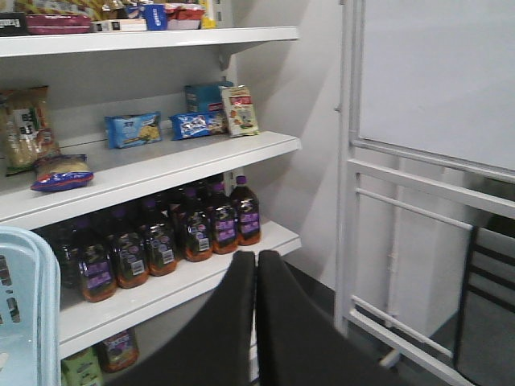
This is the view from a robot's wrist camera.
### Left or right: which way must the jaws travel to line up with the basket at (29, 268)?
left

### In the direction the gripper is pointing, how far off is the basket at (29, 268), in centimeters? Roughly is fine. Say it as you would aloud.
eighteen centimetres

